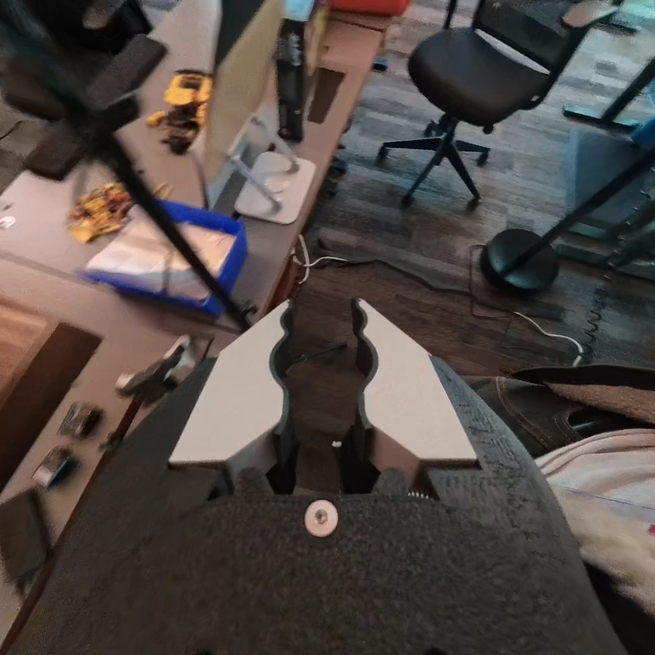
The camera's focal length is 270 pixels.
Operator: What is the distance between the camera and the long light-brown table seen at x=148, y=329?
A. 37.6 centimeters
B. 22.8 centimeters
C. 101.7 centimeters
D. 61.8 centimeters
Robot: D
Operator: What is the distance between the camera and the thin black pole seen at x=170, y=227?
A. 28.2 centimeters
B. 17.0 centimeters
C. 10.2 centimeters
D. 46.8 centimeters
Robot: A
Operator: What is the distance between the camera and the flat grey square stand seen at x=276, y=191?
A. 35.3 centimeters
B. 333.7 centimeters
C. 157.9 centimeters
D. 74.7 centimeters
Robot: D
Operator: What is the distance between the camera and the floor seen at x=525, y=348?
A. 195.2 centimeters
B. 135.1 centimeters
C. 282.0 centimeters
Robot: B
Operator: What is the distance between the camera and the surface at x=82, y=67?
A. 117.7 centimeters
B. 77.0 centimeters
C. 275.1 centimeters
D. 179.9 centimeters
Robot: A
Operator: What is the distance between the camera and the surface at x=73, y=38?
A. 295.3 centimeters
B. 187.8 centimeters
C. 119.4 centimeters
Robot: C
